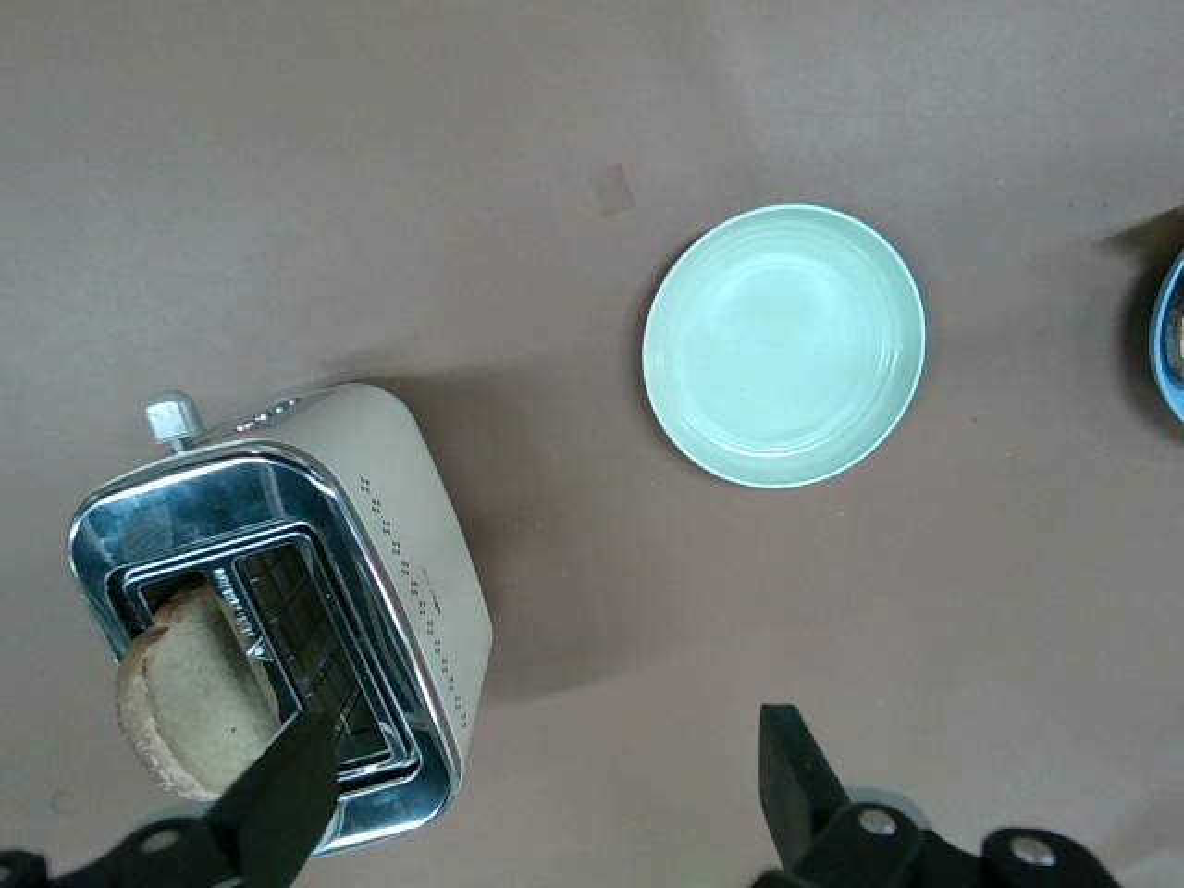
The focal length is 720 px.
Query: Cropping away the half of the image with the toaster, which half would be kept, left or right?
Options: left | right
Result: right
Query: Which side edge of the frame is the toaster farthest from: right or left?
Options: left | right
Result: right
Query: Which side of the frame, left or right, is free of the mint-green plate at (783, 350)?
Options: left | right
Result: left
